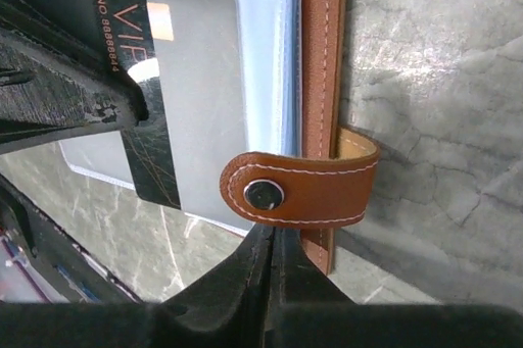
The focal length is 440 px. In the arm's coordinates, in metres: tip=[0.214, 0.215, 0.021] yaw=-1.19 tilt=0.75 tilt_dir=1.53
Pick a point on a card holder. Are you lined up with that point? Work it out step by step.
Card holder: at (321, 182)
Where the gripper would land if lowered straight down: (295, 213)
Error right in the picture: about 0.025 m
Error up in the picture: about 0.035 m
Picture right, in the arm's axes = (cos(yaw), sin(yaw)) = (cos(-1.19), sin(-1.19)) = (0.372, -0.928)
Picture up, in the arm's axes = (-sin(yaw), cos(yaw)) = (0.928, 0.372)
Move = error right * picture right + error up * picture up = 0.025 * (0.372, -0.928) + 0.035 * (0.928, 0.372) = (0.042, -0.010) m
Goal = tip + move = (0.214, 0.215) + (0.042, -0.010) = (0.256, 0.205) m
Distance to move = sqrt(0.042^2 + (-0.010)^2) = 0.043 m
Lined up (within 0.02 m)? 0.043 >= 0.02, so no
